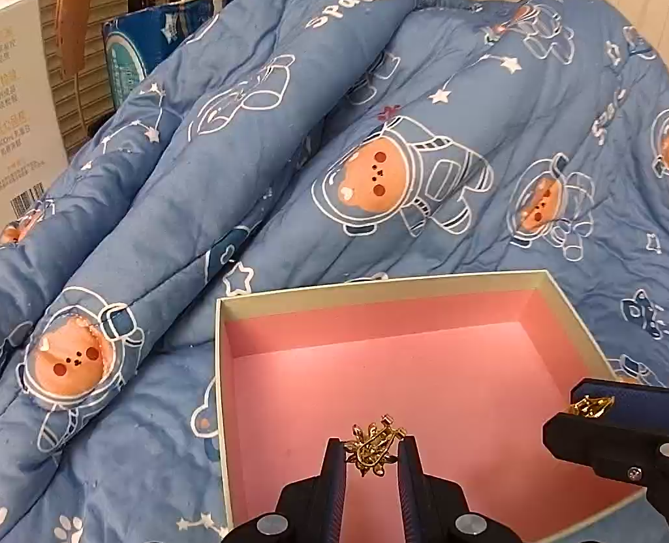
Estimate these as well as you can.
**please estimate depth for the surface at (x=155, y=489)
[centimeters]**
15.8 cm

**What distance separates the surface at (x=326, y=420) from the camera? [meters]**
0.200 m

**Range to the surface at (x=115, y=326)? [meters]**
0.182 m

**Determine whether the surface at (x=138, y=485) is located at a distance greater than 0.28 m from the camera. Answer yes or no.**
no

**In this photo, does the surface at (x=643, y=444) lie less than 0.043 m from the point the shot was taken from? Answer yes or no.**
no

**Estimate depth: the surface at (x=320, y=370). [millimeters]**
224 mm

